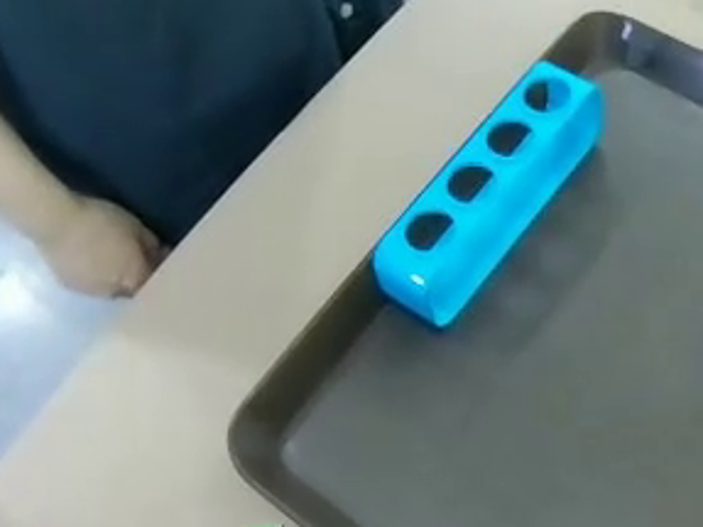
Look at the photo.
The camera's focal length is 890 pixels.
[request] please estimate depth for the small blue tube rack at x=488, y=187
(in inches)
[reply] That's 19.4 in.
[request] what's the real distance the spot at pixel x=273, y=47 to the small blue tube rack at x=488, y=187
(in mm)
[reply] I'd say 252 mm.
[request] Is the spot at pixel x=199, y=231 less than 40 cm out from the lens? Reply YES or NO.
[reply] NO
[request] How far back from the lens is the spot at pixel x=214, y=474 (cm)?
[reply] Depth: 50.9 cm.
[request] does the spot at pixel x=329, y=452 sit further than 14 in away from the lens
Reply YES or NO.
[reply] YES
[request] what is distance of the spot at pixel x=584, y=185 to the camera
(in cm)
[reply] Looks like 54.5 cm.
